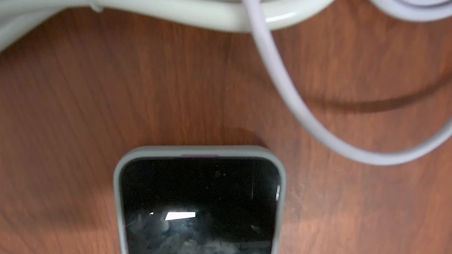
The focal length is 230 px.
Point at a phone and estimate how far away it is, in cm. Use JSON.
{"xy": [200, 198], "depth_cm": 10.3}
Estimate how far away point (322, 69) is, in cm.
9.6
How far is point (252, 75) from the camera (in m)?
0.097
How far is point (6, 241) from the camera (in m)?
0.119
